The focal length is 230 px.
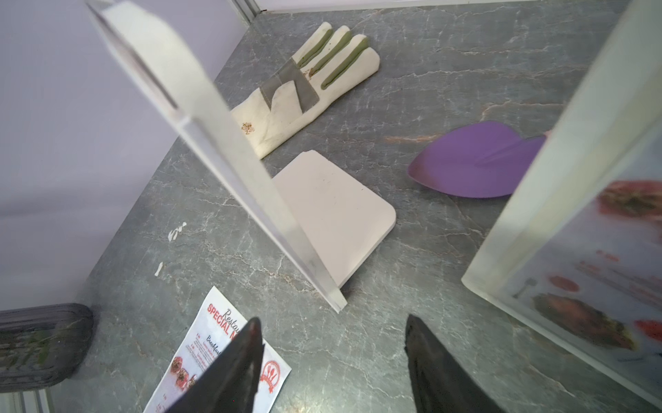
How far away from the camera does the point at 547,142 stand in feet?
0.27

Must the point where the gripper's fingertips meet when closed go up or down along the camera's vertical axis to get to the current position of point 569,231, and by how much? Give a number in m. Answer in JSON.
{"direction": "up", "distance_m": 0.039}

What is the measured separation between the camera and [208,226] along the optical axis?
0.33 m

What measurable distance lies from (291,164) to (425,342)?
25.3 cm

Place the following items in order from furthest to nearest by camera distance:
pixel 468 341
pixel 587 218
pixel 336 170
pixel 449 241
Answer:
pixel 336 170 > pixel 449 241 > pixel 468 341 > pixel 587 218

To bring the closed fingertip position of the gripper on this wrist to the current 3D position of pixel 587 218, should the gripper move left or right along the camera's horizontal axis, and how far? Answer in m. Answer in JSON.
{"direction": "right", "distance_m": 0.096}

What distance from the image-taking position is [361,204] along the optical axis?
239mm

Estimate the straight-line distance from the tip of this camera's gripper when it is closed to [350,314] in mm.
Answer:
128

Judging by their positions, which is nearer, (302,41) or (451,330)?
(451,330)

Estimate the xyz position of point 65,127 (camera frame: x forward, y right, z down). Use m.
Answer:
(0.363, -0.419, -0.107)

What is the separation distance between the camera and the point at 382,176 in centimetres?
24.8

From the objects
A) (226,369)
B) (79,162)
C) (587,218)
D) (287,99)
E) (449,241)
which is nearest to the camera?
(226,369)

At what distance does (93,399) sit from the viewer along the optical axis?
30.4 centimetres

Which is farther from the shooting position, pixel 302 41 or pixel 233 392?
pixel 302 41

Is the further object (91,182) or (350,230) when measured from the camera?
(91,182)

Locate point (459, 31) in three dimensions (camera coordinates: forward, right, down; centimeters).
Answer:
(27.3, 15.0, -18.6)

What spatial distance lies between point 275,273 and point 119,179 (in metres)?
0.39

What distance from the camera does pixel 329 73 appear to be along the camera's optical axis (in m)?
0.32

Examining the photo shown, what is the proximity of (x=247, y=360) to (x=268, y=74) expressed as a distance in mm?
419

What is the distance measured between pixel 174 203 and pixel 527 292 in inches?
17.69

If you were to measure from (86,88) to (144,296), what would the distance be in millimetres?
321

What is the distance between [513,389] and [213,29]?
0.67 metres

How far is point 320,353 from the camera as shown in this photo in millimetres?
211

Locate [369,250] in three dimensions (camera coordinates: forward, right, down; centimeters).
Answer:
(21.8, 3.5, 4.3)

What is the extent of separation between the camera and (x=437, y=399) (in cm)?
6.9

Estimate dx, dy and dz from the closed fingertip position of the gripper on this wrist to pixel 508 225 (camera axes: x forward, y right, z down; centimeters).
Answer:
(2.1, 8.7, -3.9)

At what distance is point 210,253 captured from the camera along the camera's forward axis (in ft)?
1.01
